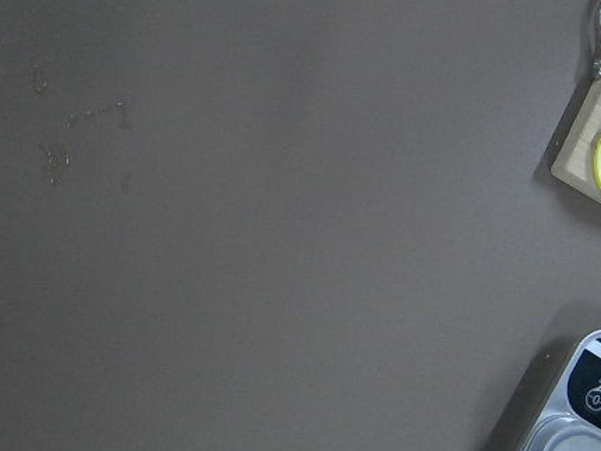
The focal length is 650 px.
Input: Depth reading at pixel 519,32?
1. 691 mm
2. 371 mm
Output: 2. 371 mm
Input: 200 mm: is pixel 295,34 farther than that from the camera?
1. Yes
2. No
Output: 1. Yes
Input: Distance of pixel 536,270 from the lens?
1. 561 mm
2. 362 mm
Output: 2. 362 mm
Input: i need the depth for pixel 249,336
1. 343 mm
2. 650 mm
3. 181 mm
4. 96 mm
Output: 1. 343 mm
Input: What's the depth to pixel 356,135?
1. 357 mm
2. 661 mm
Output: 1. 357 mm
